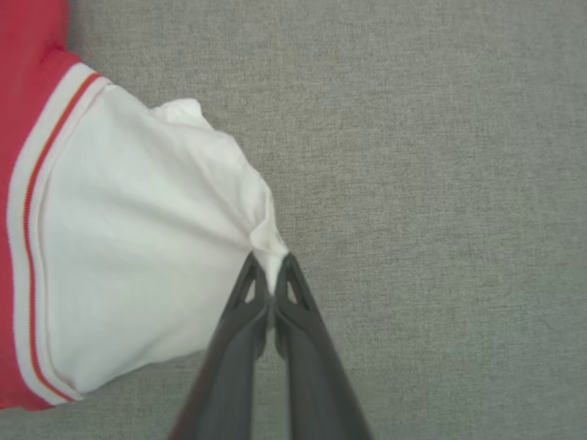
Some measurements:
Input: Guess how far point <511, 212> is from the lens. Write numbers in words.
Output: One hundred eighty-five millimetres
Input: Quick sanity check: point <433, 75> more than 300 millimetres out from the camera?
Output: No
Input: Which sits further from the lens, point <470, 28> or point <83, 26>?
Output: Point <470, 28>
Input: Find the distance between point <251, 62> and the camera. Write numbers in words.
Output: One hundred seventy-seven millimetres
